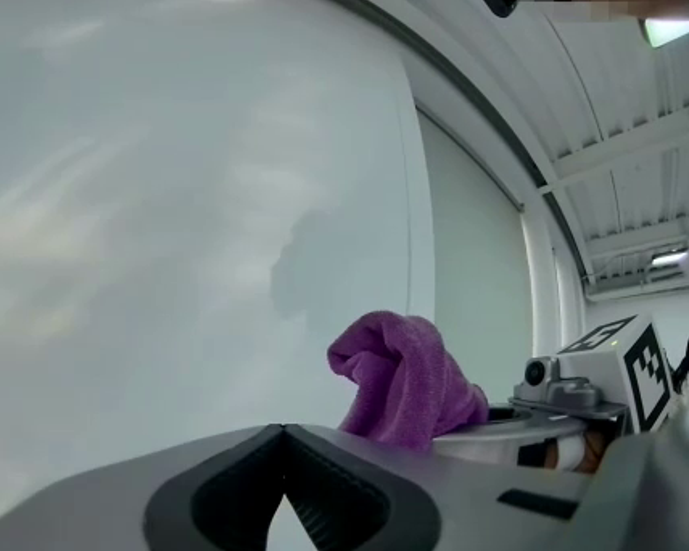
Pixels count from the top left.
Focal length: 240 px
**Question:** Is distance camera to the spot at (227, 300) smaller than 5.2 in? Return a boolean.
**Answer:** False

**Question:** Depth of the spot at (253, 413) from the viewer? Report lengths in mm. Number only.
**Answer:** 303

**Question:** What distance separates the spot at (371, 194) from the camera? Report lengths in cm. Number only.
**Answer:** 55.1

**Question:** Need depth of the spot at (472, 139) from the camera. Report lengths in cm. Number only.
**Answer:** 153.3

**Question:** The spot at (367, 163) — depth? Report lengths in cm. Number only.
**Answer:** 57.6

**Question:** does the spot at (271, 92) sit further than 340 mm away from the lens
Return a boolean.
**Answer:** True

